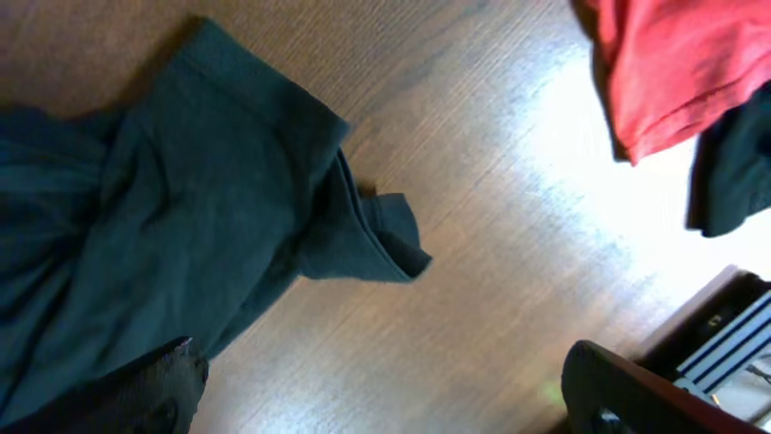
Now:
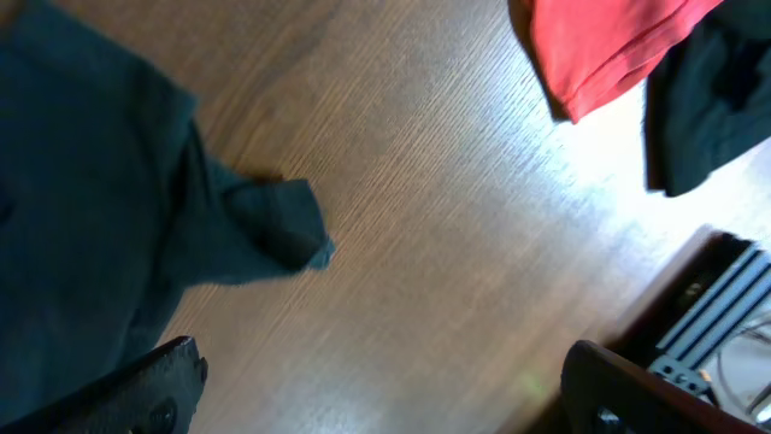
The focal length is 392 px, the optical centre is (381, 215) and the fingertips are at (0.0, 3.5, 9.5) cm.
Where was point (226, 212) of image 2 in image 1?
[369, 225]
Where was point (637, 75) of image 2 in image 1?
[694, 128]
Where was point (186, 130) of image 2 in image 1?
[335, 151]
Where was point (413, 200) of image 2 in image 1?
[483, 219]
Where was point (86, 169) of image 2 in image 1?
[240, 174]
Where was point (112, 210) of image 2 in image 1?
[258, 211]
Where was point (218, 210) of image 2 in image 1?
[365, 222]
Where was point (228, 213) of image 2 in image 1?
[368, 225]
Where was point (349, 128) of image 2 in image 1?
[440, 152]
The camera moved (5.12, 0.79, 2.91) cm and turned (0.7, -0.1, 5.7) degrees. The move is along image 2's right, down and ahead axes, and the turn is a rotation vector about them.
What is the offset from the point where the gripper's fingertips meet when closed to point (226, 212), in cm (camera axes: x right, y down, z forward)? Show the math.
In image 1: (369, 225)
Lens distortion: small
Corrected for the turn = (369, 225) rotated by (-0.7, 0.1, -5.7) degrees = (371, 231)
Disparity in x = 371 - 226 = 145 px
Pixels from centre = 371 - 381 = -10 px
Depth = (focal length * move right - pixels from centre * move ahead) / disparity = (392 * 5.12 - (-10) * 2.91) / 145 = (2007.04 - (-29.1)) / 145 = 2036.14 / 145 = 14.0 cm
Right of the camera = (x - centre x) * depth / focal length = (226 - 381) * 14.0 / 392 = -5.5 cm
Down from the camera = (y - centre y) * depth / focal length = (212 - 215) * 14.0 / 392 = -0.1 cm
From the fingertips = (right, down, depth) - fingertips = (-5.5, -0.1, 14.0) - (0.0, 3.5, 9.5) = (-5.5, -3.6, 4.5) cm
Between the fingers? no
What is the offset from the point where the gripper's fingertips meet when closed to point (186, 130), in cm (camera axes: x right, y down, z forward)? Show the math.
In image 1: (335, 151)
Lens distortion: small
Corrected for the turn = (335, 151) rotated by (-0.7, 0.1, -5.7) degrees = (330, 161)
Disparity in x = 330 - 186 = 144 px
Pixels from centre = 330 - 381 = -51 px
Depth = (focal length * move right - pixels from centre * move ahead) / disparity = (392 * 5.12 - (-51) * 2.91) / 144 = (2007.04 - (-148.41)) / 144 = 2155.45 / 144 = 15.0 cm
Right of the camera = (x - centre x) * depth / focal length = (186 - 381) * 15.0 / 392 = -7.5 cm
Down from the camera = (y - centre y) * depth / focal length = (130 - 215) * 15.0 / 392 = -3.3 cm
From the fingertips = (right, down, depth) - fingertips = (-7.5, -3.3, 15.0) - (0.0, 3.5, 9.5) = (-7.5, -6.8, 5.5) cm
Between the fingers? no
